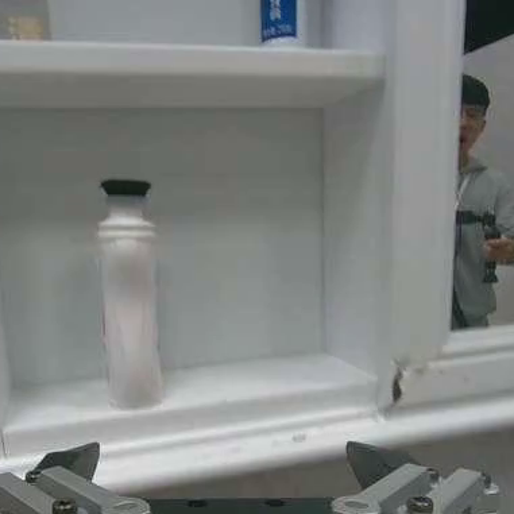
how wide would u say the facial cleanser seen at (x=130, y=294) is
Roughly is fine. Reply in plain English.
The breadth of the facial cleanser seen at (x=130, y=294) is about 4 cm.
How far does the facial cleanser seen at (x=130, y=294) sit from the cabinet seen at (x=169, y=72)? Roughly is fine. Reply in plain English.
As the crow flies, the cabinet seen at (x=169, y=72) to the facial cleanser seen at (x=130, y=294) is 14 cm.
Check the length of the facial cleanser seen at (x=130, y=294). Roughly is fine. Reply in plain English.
The length of the facial cleanser seen at (x=130, y=294) is about 15 cm.
